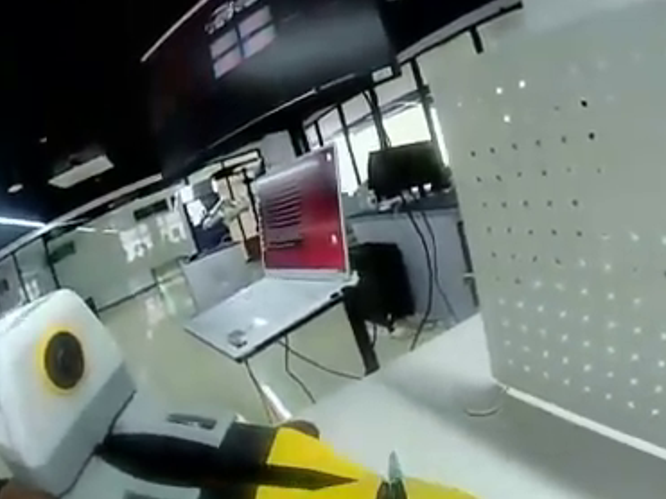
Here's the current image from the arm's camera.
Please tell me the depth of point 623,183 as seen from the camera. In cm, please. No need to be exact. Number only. 21
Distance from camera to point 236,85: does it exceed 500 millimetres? Yes.
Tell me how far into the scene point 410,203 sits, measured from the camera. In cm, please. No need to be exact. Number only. 271
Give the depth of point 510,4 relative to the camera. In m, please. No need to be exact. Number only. 2.75
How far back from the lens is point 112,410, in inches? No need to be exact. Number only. 6
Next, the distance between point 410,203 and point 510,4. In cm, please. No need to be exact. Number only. 227
